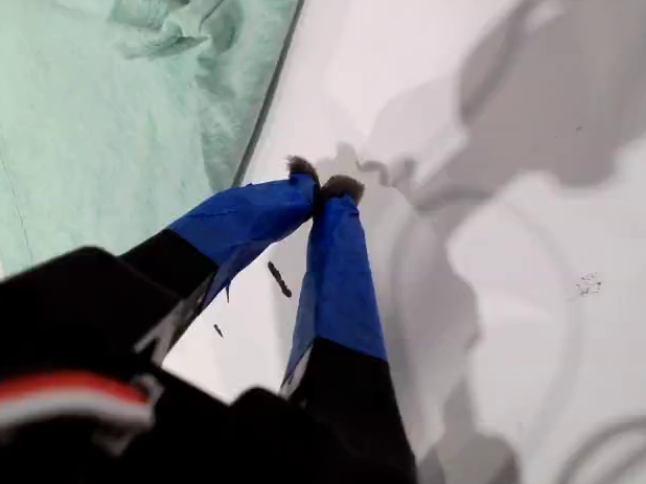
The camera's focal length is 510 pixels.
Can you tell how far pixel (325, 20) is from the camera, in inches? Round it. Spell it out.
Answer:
Eight inches
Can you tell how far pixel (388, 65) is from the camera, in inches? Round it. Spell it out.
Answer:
Eight inches
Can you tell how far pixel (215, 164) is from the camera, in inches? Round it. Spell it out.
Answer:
Nine inches
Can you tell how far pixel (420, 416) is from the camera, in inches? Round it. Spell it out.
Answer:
Eight inches
